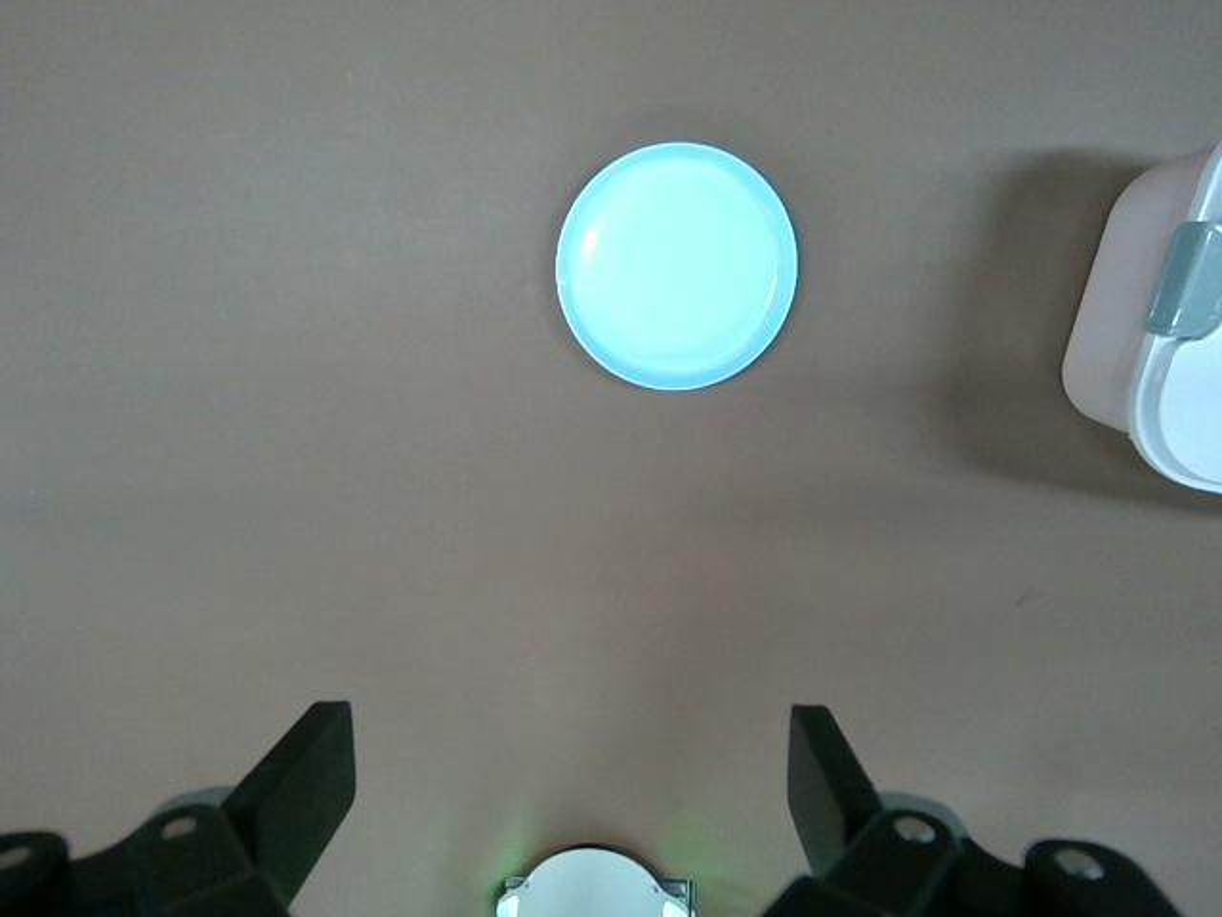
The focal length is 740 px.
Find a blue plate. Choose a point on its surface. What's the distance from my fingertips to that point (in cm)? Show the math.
Where the fingertips would meet: at (570, 746), depth ≈ 16.4 cm
Blue plate: at (676, 256), depth ≈ 57.9 cm
Forward = object depth − fingertip depth = 57.9 − 16.4 = 41.5 cm
Right of the fingertips ≈ 5.7 cm
Down from the fingertips ≈ -22.6 cm
Distance = √(forward² + right² + down²) = √(41.5² + 5.7² + (-22.6)²) = 47.6 cm
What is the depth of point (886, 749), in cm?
68.3
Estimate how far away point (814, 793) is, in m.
0.13
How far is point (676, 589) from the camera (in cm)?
65.3
